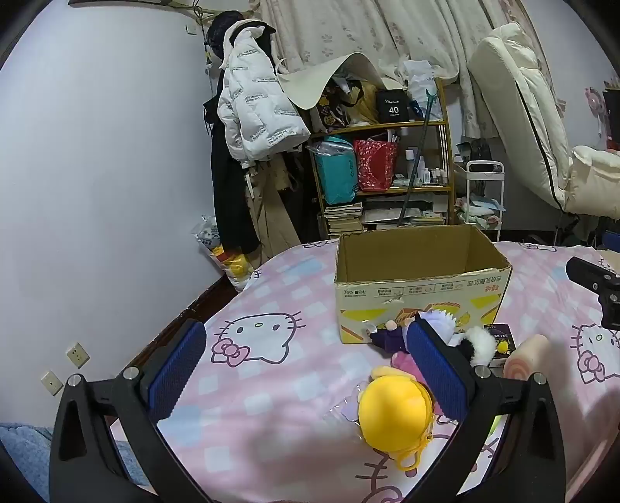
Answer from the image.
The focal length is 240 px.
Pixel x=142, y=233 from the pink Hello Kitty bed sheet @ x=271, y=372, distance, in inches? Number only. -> 38.1
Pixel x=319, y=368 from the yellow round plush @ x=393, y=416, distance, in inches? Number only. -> 5.4
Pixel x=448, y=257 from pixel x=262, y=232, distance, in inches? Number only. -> 38.6
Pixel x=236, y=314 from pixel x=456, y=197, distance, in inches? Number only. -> 44.8
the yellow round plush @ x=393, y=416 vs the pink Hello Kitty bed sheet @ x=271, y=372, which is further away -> pink Hello Kitty bed sheet
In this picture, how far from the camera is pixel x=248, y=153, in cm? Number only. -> 88.3
